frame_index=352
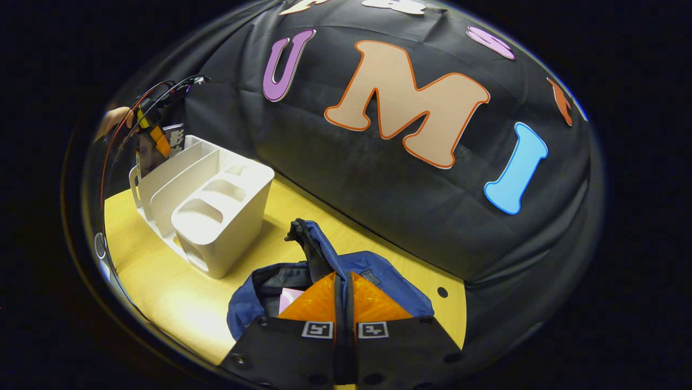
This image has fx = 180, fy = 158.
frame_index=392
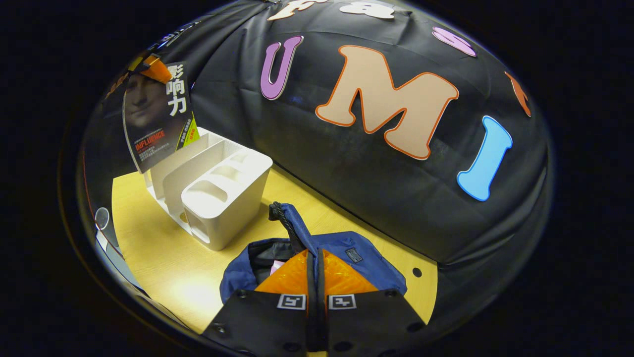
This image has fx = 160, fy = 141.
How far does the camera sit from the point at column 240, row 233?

Approximately 36.3 cm.

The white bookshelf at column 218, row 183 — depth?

Depth: 28.6 cm.

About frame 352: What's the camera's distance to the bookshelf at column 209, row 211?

I'd say 24.0 cm.

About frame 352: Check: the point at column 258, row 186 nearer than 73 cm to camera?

Yes

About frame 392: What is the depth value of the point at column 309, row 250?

Roughly 13.2 cm from the viewpoint.

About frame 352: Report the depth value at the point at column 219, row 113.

Roughly 53.3 cm.

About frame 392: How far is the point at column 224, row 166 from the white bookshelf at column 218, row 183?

About 6.5 cm.

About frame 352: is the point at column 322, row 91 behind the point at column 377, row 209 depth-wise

No

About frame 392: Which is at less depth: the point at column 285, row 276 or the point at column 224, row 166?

The point at column 285, row 276, I think.

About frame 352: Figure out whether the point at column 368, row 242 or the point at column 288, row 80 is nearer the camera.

The point at column 288, row 80 sits closer.

